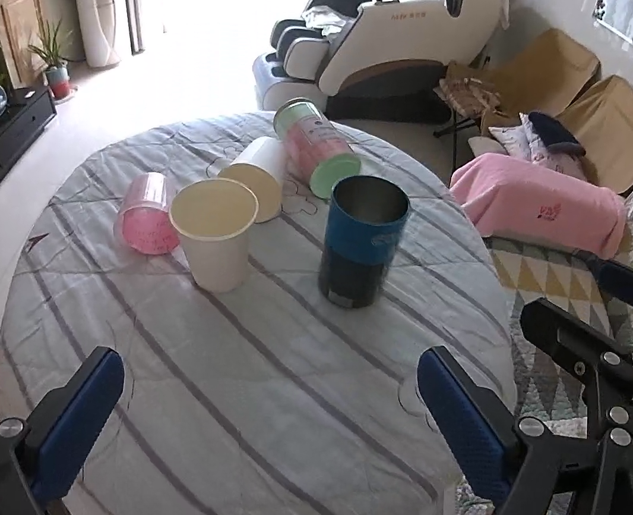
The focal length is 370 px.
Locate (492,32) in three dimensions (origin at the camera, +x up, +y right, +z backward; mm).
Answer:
(1264, 1067, -1644)

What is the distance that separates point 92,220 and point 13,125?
164.1 centimetres

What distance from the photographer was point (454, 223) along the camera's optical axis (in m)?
0.449

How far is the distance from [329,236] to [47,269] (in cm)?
29.5

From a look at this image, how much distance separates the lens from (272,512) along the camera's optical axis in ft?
0.733

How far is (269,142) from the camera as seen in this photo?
40.6cm

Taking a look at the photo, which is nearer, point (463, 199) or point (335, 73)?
point (463, 199)

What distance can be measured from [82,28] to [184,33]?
3.301ft

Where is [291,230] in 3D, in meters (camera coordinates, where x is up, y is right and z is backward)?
(0.029, -0.027, -0.398)

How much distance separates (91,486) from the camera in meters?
0.204

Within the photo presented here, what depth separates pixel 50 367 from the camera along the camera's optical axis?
25.1cm

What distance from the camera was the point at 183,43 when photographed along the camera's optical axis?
2.453 m

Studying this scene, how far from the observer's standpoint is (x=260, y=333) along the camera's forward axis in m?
0.317

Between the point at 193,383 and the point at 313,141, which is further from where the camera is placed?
the point at 313,141

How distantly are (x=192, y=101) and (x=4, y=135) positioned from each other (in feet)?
3.520

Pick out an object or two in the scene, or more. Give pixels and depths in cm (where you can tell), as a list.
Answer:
- striped cloth [253,389]: 28.3 cm
- pink cup [146,214]: 31.7 cm
- blue cup [363,244]: 28.3 cm
- pink-and-green cup [316,148]: 40.4 cm
- white cup [214,235]

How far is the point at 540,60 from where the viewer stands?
148.4 centimetres

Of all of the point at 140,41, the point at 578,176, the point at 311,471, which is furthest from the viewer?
the point at 140,41
